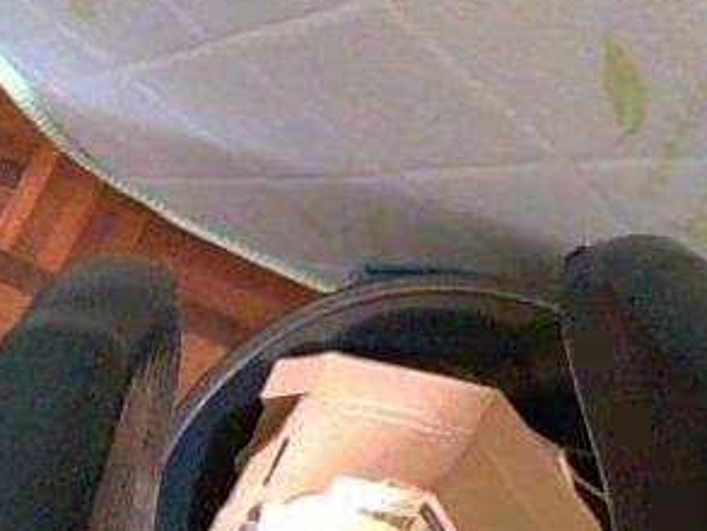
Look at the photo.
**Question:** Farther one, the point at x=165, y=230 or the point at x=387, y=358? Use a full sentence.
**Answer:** Out of the point at x=165, y=230 and the point at x=387, y=358, the one further from the camera is the point at x=165, y=230.

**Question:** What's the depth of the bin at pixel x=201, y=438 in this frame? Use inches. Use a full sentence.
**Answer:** The camera is separated from the bin at pixel x=201, y=438 by 18.6 inches.

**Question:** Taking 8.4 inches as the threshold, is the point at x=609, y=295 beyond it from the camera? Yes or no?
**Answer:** No

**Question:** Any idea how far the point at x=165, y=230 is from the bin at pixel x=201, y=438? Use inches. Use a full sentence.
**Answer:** The vector from the point at x=165, y=230 to the bin at pixel x=201, y=438 has a length of 14.2 inches.

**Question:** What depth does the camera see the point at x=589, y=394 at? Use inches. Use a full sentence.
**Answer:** The distance between the lens and the point at x=589, y=394 is 4.1 inches.

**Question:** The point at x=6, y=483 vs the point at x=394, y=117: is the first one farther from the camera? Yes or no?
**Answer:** No

